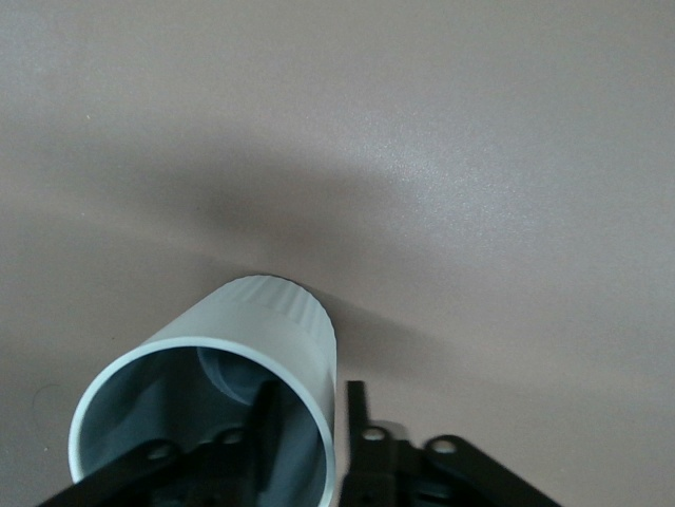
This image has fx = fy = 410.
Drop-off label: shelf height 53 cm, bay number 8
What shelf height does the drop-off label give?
The label gives a shelf height of 53 cm.
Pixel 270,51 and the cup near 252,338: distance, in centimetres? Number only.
13.9
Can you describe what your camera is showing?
A pale, hollow cylinder lies on its side on a plain greyish-beige surface, with black gripper fingers at the bottom of the view.
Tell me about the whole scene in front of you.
My black gripper fingers reach in from the bottom edge, with one at the open mouth of a pale cylindrical container and the other just outside it. The container lies on its side on a smooth greyish-beige surface that is otherwise mostly bare. Soft shadows and a faint shiny patch show on the surface.
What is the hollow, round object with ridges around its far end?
A pale cup-like container
